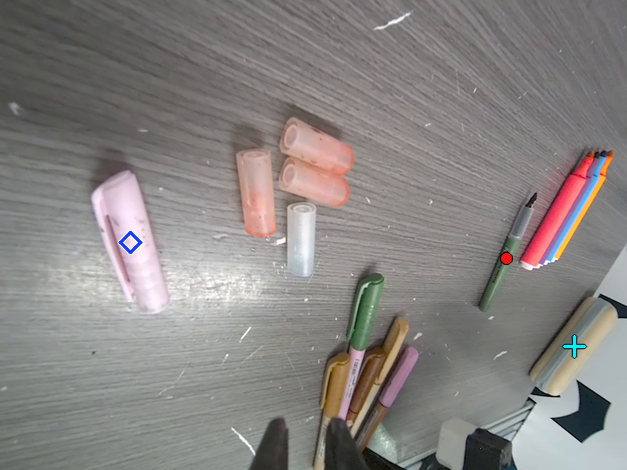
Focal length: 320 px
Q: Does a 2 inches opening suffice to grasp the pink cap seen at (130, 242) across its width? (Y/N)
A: Y
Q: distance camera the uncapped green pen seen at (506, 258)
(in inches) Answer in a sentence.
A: Its depth is about 12.6 inches.
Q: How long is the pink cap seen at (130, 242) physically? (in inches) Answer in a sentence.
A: It's about 2.2 inches long.
